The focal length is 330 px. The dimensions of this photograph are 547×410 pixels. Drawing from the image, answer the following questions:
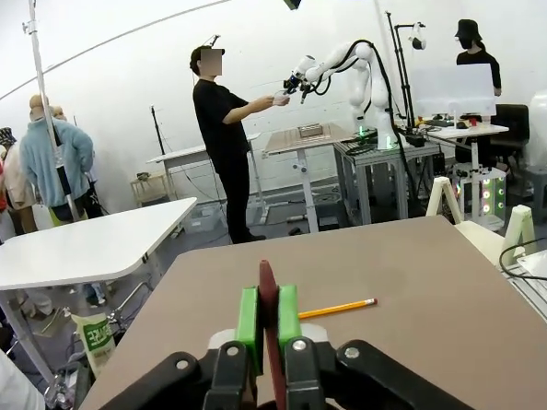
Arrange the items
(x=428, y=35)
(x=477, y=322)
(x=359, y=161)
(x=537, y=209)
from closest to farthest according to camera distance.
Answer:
(x=477, y=322) < (x=359, y=161) < (x=537, y=209) < (x=428, y=35)

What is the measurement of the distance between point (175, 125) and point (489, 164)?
3.63 meters

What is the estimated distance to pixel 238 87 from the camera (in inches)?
156.33

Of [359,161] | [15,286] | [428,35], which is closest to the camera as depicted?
[15,286]

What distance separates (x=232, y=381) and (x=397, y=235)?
0.60 metres

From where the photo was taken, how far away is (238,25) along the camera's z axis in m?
3.76

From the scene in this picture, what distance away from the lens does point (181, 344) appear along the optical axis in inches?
17.06

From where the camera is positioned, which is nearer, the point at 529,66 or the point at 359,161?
the point at 359,161

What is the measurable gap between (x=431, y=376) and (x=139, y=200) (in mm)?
4087

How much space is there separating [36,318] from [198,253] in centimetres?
275.4

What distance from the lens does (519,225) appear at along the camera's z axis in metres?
0.69

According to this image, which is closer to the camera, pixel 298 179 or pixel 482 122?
pixel 482 122

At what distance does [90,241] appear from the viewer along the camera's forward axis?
983 mm

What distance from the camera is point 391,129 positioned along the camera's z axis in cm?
209.3

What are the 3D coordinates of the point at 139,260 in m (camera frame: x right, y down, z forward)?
(-0.327, 0.133, 0.765)

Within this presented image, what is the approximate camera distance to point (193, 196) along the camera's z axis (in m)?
4.30

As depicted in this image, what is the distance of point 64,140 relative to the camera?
206.3 cm

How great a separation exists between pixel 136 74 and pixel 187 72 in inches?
28.19

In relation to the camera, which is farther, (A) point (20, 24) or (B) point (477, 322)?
(A) point (20, 24)

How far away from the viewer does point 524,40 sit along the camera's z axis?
260.1cm

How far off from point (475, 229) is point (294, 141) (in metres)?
1.48

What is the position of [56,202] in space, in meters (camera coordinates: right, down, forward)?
(-1.672, -0.037, 2.209)

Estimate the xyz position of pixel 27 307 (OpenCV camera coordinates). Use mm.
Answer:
(-2422, 979, 2544)
